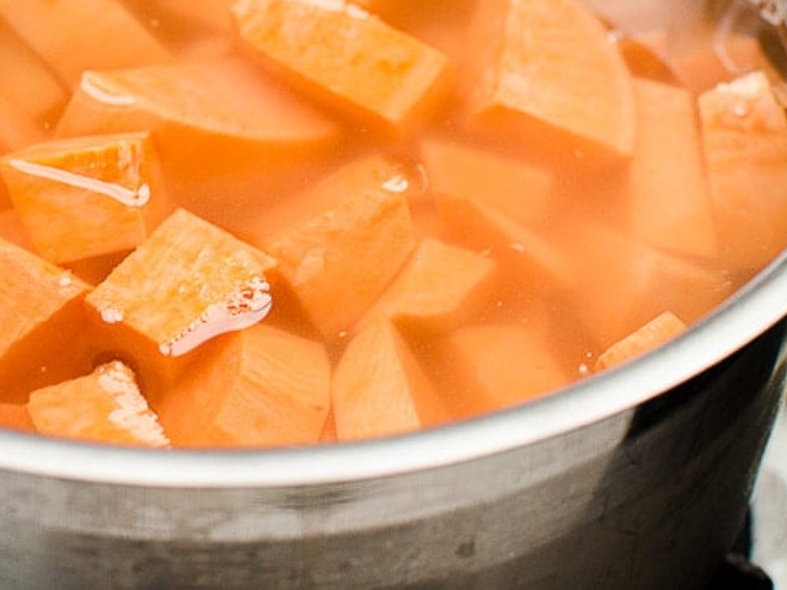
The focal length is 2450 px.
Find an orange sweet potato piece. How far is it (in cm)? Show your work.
Pixel: (202, 114)
Opposite edges: (71, 97), (337, 133)
Apparent span = √((337 - 71)² + (133 - 97)²) = 268 px
Real span ≈ 3.6 cm
Depth = focal length · real span / apparent span = 2450 · 3.6 / 268 = 32.9 cm
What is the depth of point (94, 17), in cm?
34.7
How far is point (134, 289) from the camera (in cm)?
30.1
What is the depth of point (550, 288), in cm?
31.6
